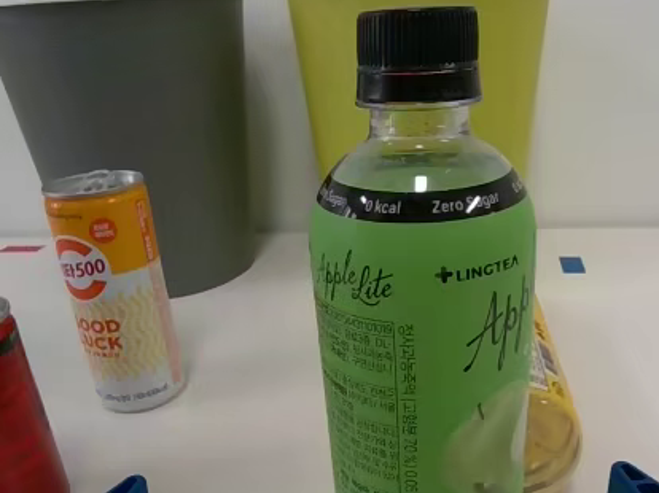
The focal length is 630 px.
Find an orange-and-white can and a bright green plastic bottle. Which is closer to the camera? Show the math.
Orange-and-white can: at (107, 250), depth ≈ 32.5 cm
Bright green plastic bottle: at (422, 261), depth ≈ 14.9 cm
Compare the depths: 14.9 < 32.5
Answer: bright green plastic bottle
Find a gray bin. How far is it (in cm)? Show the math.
Pixel: (167, 91)
Opposite edges: (31, 152), (246, 142)
Size in pixels = √((246 - 31)² + (152 - 142)²) = 215 px
Real size ≈ 16.5 cm
Depth = focal length × real size / size in pixels = 630 × 16.5 / 215 = 48.3 cm
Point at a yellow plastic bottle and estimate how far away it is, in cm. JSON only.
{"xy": [553, 444], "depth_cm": 27.1}
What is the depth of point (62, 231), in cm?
31.9
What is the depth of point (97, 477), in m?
0.320
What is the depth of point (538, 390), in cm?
26.1
